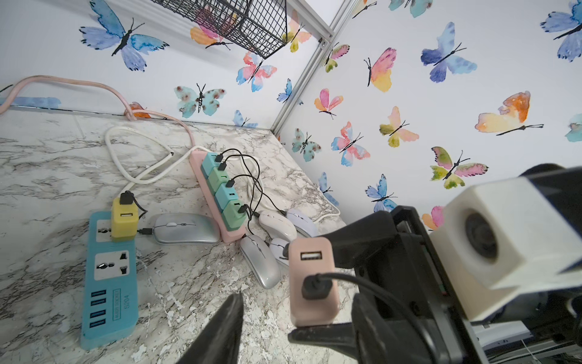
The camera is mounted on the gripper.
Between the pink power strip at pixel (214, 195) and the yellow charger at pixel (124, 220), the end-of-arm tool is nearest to the yellow charger.
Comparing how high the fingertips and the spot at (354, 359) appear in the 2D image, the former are higher.
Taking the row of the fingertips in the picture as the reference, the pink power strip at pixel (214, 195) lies above it.
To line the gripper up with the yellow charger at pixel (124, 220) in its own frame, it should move 22.0cm to the left and 7.0cm down.
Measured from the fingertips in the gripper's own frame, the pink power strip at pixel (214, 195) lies 16.8cm to the left, 12.5cm down and 31.5cm forward.
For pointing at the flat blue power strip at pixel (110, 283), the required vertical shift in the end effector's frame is down.
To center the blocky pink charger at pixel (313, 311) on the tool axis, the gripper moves 1.0cm to the right and 1.6cm down.
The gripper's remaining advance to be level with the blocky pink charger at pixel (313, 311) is 0.6cm.
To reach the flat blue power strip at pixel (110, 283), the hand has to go left.
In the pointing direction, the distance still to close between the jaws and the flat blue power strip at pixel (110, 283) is 11.3cm.
